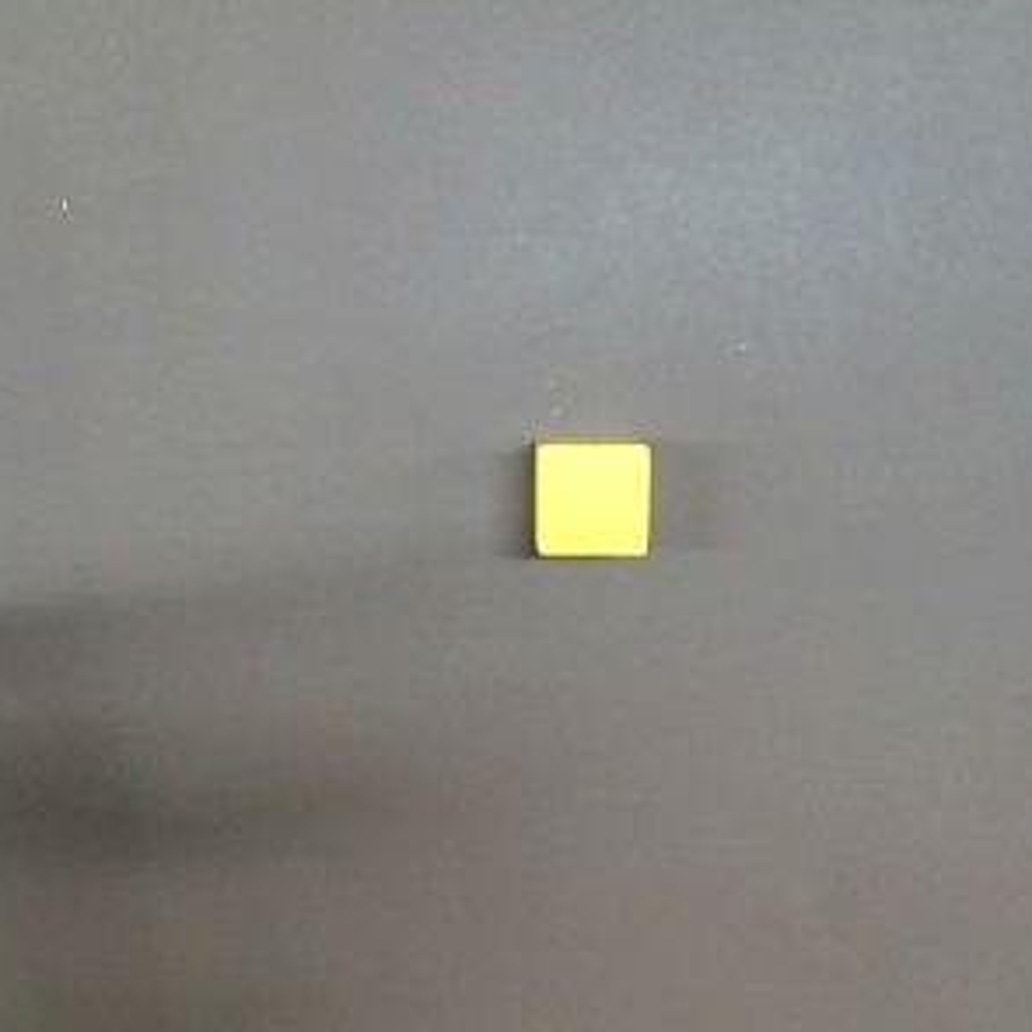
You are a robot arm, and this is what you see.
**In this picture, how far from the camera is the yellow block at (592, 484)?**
around 62.3 cm

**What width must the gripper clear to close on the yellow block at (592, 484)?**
around 5.1 cm

